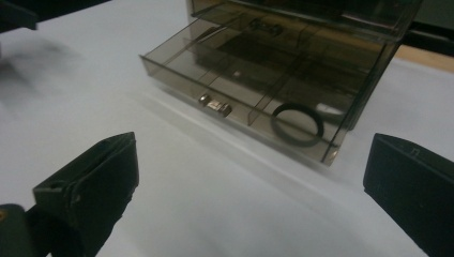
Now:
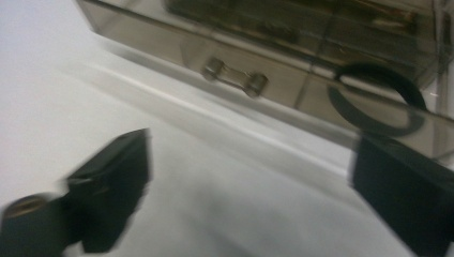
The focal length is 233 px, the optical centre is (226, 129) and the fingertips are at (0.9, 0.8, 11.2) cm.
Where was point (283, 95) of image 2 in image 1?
[241, 118]
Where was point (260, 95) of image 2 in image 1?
[228, 117]
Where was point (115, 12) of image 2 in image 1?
[159, 66]
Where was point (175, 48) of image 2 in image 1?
[188, 88]
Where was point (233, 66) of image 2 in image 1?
[215, 100]
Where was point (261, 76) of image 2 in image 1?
[228, 106]
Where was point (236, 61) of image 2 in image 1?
[217, 97]
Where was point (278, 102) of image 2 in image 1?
[239, 122]
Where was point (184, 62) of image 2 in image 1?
[192, 96]
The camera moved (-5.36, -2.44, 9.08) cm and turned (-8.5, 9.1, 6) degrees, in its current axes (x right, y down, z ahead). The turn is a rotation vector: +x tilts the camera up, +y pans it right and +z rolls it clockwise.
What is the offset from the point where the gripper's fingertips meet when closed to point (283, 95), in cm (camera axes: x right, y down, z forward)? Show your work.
Match in image 1: (241, 118)
Lens distortion: small
Without the rotation = (241, 118) rotated by (8.5, -9.1, -6) degrees = (201, 83)
Parallax in x = 201 - 283 = -82 px
Pixels from centre = 201 - 226 = -25 px
Depth = (focal length · move right - pixels from centre · move ahead) / parallax = (233 · (-5.36) - (-25) · 9.08) / (-82) = (-1248.88 - (-227)) / (-82) = -1021.88 / (-82) = 12.5 cm
Right of the camera = (x - centre x) · depth / focal length = (283 - 226) · 12.5 / 233 = 3.1 cm
Down from the camera = (y - centre y) · depth / focal length = (95 - 129) · 12.5 / 233 = -1.8 cm
From the fingertips = (right, down, depth) - fingertips = (3.1, -1.8, 12.5) - (0.9, 0.8, 11.2) = (2.2, -2.6, 1.3) cm
Between the fingers? no
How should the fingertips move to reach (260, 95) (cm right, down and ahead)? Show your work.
Match in image 1: (228, 117)
Lens distortion: small
Without the rotation = (228, 117) rotated by (8.5, -9.1, -6) degrees = (187, 83)
Parallax in x = 187 - 260 = -73 px
Pixels from centre = 187 - 226 = -39 px
Depth = (focal length · move right - pixels from centre · move ahead) / parallax = (233 · (-5.36) - (-39) · 9.08) / (-73) = (-1248.88 - (-354.12)) / (-73) = -894.76 / (-73) = 12.3 cm
Right of the camera = (x - centre x) · depth / focal length = (260 - 226) · 12.3 / 233 = 1.8 cm
Down from the camera = (y - centre y) · depth / focal length = (95 - 129) · 12.3 / 233 = -1.8 cm
From the fingertips = (right, down, depth) - fingertips = (1.8, -1.8, 12.3) - (0.9, 0.8, 11.2) = (0.9, -2.6, 1.1) cm
Between the fingers? no
